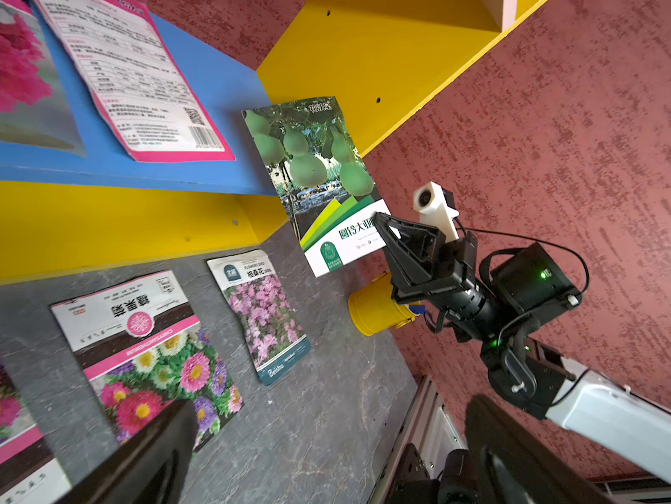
### Let me know the depth of the surface at [488, 316]. I need it in inches. Digits only.
12.6

### What's the distance from my viewpoint to the surface at [27, 146]? I need it in inches. Digits only.
5.8

### Where along the depth axis is the surface at [28, 115], counting from the camera? I need it in inches. Digits only.
6.0

### How far apart, point to point, are the surface at [632, 164] and the surface at [418, 91]? I need it in inches. Digits only.
18.1

### From the camera, how far is the surface at [248, 347]? I need it in inches. Digits only.
14.2

### Answer this for the image: the surface at [418, 91] closer to the camera than the surface at [632, 164]? (yes/no)
Yes.

### Distance of the surface at [318, 376] from the lens? I need it in inches. Digits only.
17.2

